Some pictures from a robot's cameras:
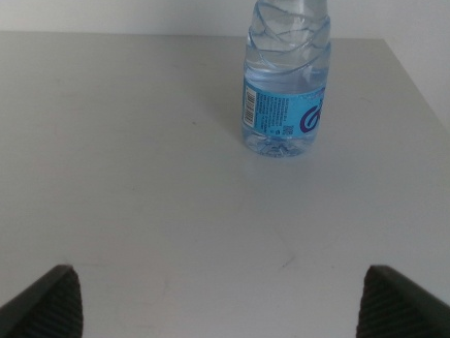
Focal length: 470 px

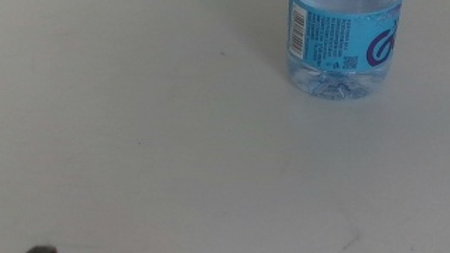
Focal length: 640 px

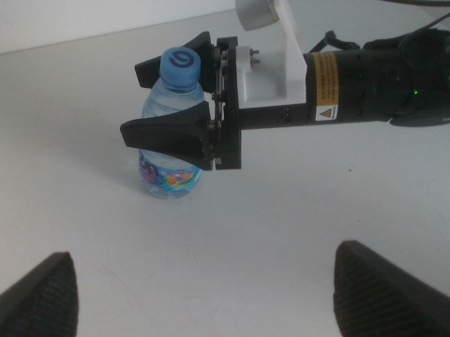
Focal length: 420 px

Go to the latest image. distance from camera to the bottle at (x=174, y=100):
339 mm
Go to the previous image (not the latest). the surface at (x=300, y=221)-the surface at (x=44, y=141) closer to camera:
The surface at (x=300, y=221)
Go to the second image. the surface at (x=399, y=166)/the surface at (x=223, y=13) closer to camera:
The surface at (x=399, y=166)
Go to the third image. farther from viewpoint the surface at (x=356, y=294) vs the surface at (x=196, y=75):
The surface at (x=196, y=75)
